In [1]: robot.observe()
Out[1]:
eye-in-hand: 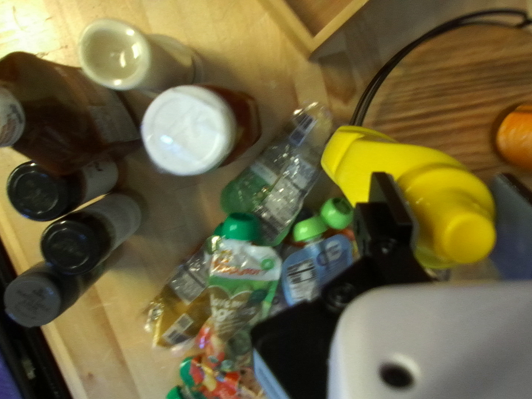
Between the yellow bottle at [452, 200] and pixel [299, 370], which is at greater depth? yellow bottle at [452, 200]
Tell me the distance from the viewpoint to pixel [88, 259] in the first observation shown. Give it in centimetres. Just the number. 29.6
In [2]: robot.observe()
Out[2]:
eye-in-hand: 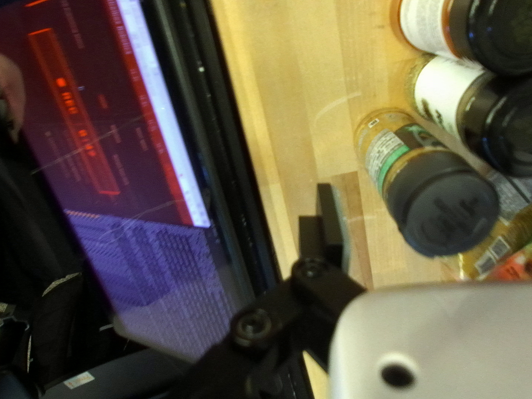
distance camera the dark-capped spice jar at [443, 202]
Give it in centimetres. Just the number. 16.1
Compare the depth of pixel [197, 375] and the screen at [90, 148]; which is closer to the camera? pixel [197, 375]
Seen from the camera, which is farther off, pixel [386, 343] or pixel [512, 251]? pixel [512, 251]
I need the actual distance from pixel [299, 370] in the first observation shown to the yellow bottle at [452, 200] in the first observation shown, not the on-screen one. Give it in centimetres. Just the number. 8.3
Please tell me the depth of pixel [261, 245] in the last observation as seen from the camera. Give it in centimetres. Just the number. 30.3
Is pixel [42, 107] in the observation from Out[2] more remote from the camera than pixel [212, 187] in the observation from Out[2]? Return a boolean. True
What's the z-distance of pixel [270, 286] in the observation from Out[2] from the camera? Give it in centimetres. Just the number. 32.1
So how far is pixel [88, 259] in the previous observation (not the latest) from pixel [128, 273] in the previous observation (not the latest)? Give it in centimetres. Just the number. 12.4
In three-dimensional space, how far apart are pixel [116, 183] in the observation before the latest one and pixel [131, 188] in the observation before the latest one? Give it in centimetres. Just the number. 1.4
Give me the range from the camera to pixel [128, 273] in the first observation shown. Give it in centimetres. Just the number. 41.4
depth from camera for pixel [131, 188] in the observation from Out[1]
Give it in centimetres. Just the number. 39.2
